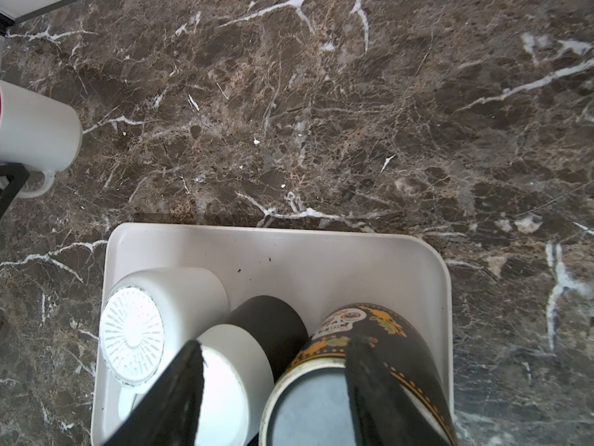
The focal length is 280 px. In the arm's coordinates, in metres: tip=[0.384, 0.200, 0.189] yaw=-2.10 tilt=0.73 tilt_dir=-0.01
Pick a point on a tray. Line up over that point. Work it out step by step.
Tray: at (324, 270)
Spot straight below the gripper: (349, 281)
Gap right in the picture: about -0.023 m
Gap up in the picture: about 0.008 m
Picture right, in the arm's axes = (cos(yaw), sin(yaw)) = (cos(-2.10), sin(-2.10)) = (-0.505, -0.863)
Picture up, in the arm's axes = (-sin(yaw), cos(yaw)) = (0.863, -0.505)
Move = gap right * picture right + gap up * picture up = -0.023 * (-0.505, -0.863) + 0.008 * (0.863, -0.505) = (0.019, 0.016) m
New position = tip + move = (0.384, 0.200) + (0.019, 0.016) = (0.403, 0.216) m
Length of the move = sqrt(0.019^2 + 0.016^2) = 0.025 m
Already lined up (within 0.02 m)? 0.025 >= 0.02, so no
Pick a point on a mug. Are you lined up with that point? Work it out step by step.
Mug: at (22, 127)
Spot straight below the gripper: (349, 281)
Gap right in the picture: about -0.310 m
Gap up in the picture: about 0.142 m
Picture right, in the arm's axes = (cos(yaw), sin(yaw)) = (cos(-2.10), sin(-2.10)) = (-0.505, -0.863)
Picture up, in the arm's axes = (-sin(yaw), cos(yaw)) = (0.863, -0.505)
Move = gap right * picture right + gap up * picture up = -0.310 * (-0.505, -0.863) + 0.142 * (0.863, -0.505) = (0.279, 0.196) m
New position = tip + move = (0.384, 0.200) + (0.279, 0.196) = (0.663, 0.396) m
Length of the move = sqrt(0.279^2 + 0.196^2) = 0.341 m
Lined up (within 0.02 m)? 0.341 >= 0.02, so no
